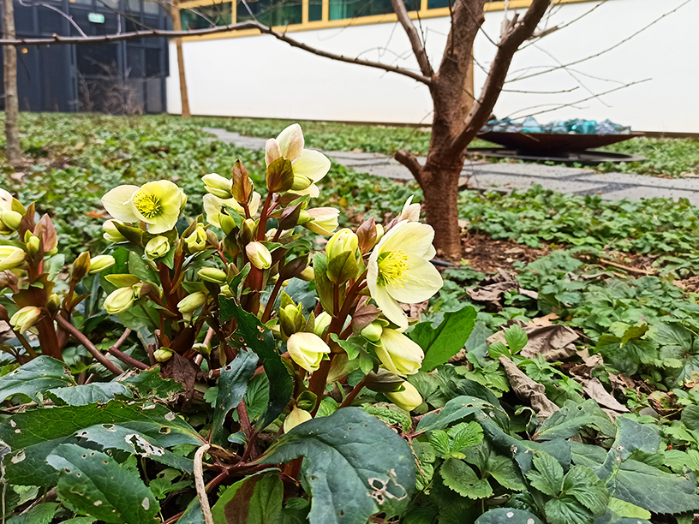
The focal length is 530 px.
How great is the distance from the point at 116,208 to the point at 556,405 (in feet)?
2.75

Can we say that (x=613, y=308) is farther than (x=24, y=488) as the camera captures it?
Yes

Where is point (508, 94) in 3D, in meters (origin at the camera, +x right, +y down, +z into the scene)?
(3.06, -3.24, 10.28)

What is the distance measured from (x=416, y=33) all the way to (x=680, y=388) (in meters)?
1.57

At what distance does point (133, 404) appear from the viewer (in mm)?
638

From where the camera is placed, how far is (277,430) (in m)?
0.75

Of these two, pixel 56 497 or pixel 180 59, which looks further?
pixel 180 59

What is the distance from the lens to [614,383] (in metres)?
1.19

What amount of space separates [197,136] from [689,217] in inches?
232

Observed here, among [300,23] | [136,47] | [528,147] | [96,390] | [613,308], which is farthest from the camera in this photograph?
[136,47]

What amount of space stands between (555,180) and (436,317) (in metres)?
3.77

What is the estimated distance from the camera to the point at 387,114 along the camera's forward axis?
1277 cm

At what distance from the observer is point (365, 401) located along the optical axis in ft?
2.95

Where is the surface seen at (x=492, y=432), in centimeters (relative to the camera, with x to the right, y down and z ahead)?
(21, 25, 77)

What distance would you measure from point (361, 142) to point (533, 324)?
662 cm

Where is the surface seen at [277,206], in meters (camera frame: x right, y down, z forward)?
(-0.11, -0.09, 0.82)

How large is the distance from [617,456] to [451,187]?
1.44 m

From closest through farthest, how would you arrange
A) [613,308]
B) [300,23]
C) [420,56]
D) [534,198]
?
[613,308], [420,56], [534,198], [300,23]

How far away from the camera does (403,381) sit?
0.65m

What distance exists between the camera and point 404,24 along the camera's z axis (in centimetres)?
217

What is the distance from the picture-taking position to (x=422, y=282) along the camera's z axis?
643 millimetres

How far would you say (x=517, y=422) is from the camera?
93 cm

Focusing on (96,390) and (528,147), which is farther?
(528,147)
